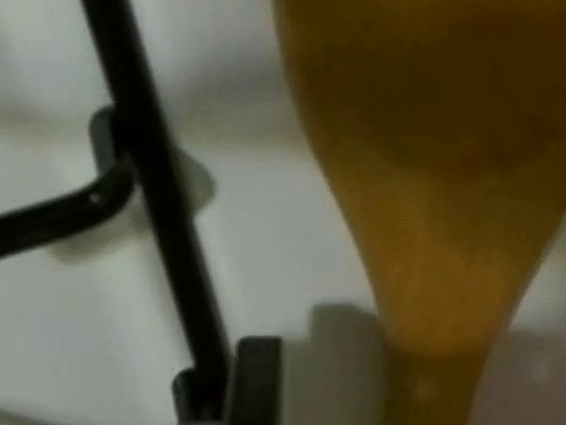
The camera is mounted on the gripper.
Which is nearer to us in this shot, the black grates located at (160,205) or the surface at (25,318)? The black grates located at (160,205).
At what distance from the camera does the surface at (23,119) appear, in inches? ~7 in.
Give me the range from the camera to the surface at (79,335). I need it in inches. ~8 in.
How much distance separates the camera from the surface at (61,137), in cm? ~19 cm.
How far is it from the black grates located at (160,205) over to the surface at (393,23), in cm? ~5 cm.
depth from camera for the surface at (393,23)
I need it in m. ~0.16 m.
